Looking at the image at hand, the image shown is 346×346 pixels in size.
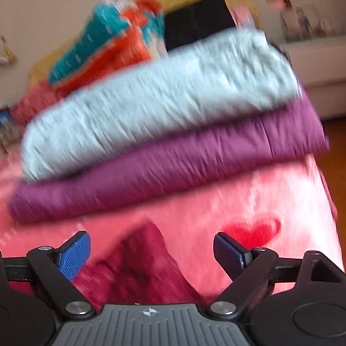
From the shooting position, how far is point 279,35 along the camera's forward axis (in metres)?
1.254

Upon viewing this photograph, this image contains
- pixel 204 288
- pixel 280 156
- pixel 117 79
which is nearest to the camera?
pixel 204 288

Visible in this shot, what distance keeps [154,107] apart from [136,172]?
0.083 meters

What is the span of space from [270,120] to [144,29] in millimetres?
1046

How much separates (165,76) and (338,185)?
2.795 ft

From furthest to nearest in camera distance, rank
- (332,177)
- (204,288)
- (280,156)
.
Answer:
1. (332,177)
2. (280,156)
3. (204,288)

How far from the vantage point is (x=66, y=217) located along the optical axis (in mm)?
338

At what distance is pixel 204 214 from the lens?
0.259m

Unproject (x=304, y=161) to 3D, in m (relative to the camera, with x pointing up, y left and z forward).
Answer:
(0.015, -0.172, 0.293)

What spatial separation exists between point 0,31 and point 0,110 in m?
0.856

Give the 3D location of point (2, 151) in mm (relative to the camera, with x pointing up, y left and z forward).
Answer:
(247, 1876, 2270)

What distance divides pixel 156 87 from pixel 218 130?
0.307 feet

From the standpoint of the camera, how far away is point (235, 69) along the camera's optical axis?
287 mm

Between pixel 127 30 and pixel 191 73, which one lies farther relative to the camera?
pixel 127 30

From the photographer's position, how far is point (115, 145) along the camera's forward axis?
31.1 cm

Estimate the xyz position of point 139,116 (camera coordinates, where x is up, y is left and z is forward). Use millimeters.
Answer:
(69, 40, 297)

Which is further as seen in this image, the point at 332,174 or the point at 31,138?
the point at 332,174

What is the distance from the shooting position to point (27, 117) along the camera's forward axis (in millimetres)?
1484

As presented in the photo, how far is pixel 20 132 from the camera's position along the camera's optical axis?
1.959 meters

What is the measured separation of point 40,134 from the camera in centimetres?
34.4

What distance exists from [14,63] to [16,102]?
431 millimetres

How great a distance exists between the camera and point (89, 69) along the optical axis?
1.115 m

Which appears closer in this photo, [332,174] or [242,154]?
[242,154]
